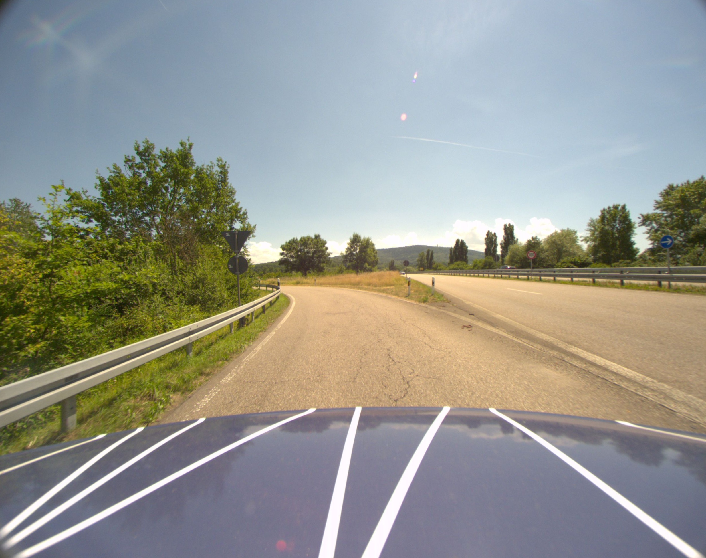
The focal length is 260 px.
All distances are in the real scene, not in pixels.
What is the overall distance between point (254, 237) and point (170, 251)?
7.10 metres

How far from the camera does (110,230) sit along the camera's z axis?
1588 cm

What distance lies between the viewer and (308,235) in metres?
58.9

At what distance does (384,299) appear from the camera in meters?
14.4

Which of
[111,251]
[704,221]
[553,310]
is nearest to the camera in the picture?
[553,310]

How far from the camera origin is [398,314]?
9.51 meters

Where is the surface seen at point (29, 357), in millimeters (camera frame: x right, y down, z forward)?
(-5559, 1351, 4606)

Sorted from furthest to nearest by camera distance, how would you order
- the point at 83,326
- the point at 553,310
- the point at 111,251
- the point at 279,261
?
1. the point at 279,261
2. the point at 111,251
3. the point at 553,310
4. the point at 83,326

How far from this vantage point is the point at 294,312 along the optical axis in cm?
1162

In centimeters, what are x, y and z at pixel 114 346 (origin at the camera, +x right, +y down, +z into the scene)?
(-534, 151, 597)

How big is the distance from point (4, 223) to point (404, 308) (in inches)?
417

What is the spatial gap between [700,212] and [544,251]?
3357 cm

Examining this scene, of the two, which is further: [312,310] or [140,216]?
[140,216]

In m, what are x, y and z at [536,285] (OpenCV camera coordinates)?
(13.15, 0.43, 18.40)

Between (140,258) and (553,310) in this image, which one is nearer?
(553,310)

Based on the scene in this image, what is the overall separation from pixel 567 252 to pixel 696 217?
94.8 ft

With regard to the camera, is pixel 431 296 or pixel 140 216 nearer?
pixel 431 296

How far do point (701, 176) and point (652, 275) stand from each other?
115ft

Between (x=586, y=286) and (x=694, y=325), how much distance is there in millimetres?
11247

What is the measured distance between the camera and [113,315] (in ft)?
26.3

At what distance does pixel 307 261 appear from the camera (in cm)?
5367

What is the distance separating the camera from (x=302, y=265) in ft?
179

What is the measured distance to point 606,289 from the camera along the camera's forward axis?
43.8 feet
